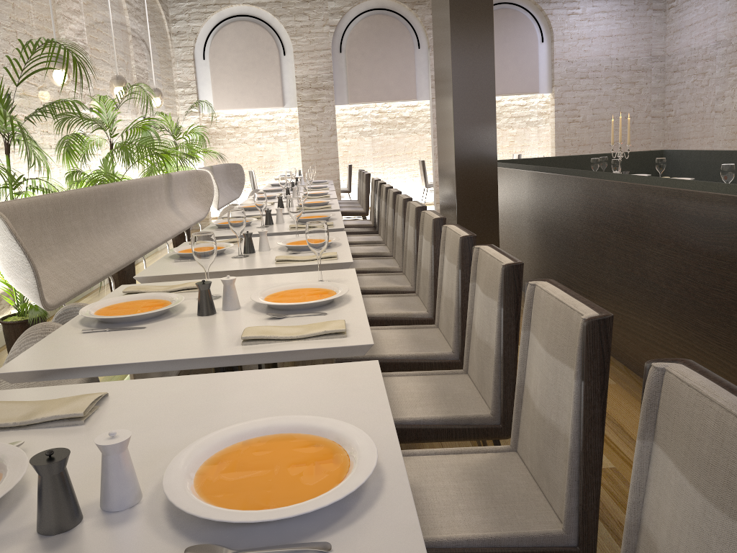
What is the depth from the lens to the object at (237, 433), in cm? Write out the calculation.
Opposite edges: (163, 487), (377, 450)
Actual size parallel to the image plane ≈ 33.2 cm
Apparent size = √((377 - 163)² + (487 - 450)²) = 217 px
Focal length ≈ 640 px
Distance = focal length · actual size / apparent size = 640 · 33.2 / 217 = 97.9 cm
